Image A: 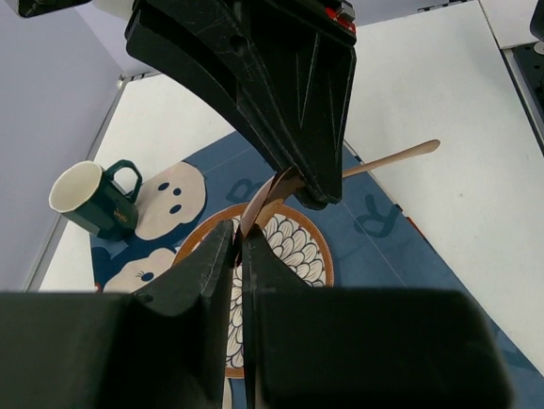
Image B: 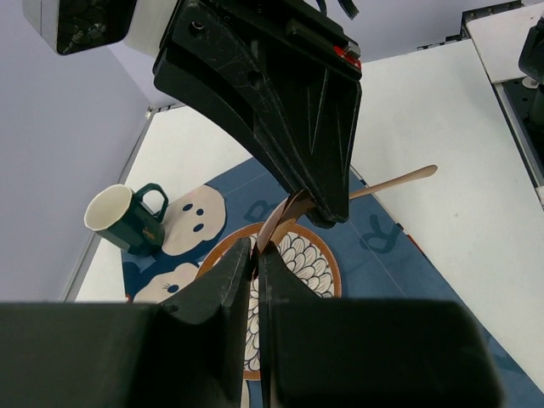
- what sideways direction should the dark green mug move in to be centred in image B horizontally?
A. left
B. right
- B. right
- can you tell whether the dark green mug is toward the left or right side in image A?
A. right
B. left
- B. left
